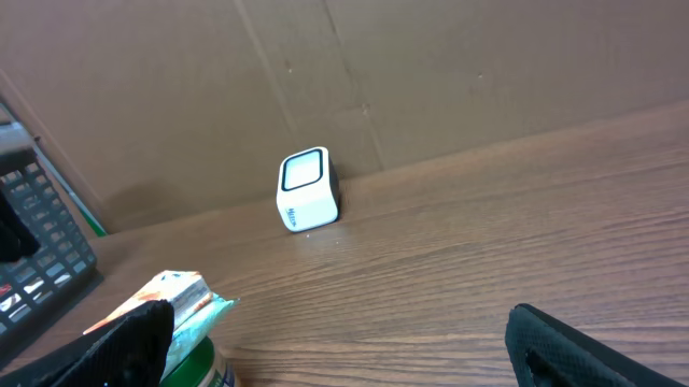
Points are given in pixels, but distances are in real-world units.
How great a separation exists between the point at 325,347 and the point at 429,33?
1.479 ft

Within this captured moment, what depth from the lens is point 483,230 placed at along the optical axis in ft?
1.298

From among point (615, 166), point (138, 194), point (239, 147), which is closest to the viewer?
point (615, 166)

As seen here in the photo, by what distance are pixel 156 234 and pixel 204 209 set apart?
119 millimetres

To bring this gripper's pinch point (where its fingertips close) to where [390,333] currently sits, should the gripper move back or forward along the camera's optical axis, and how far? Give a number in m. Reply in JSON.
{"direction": "forward", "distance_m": 0.223}

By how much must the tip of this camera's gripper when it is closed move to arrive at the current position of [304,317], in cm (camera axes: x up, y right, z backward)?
(-10.1, -4.1, -28.3)

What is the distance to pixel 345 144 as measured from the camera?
0.644m

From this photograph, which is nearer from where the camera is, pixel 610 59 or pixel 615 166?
pixel 615 166

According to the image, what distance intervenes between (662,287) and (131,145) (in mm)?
903

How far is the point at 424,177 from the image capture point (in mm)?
562

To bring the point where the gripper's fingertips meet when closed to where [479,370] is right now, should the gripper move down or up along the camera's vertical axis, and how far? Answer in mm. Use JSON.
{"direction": "down", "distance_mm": 98}

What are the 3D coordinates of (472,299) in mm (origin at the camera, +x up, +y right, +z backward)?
(-98, 119, -317)

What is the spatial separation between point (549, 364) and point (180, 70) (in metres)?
0.726

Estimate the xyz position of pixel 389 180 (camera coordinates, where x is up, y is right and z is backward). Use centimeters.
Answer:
(2.1, 8.2, -60.4)

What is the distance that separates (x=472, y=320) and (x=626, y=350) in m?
0.103

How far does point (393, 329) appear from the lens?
1.051ft

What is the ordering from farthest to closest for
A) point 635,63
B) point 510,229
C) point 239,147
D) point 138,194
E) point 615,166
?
point 138,194 → point 239,147 → point 635,63 → point 615,166 → point 510,229

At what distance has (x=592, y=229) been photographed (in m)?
0.337

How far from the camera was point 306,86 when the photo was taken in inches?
23.93

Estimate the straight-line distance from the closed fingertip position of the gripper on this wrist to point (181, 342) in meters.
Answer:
0.185

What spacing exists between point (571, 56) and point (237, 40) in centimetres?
51.8

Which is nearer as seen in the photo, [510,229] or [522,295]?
[522,295]

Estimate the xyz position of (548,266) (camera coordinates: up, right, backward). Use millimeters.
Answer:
(-68, 190, -319)

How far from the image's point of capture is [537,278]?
31.0 centimetres

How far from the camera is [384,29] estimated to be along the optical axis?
0.530m

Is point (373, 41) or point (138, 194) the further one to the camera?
point (138, 194)

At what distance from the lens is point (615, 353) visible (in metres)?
0.066
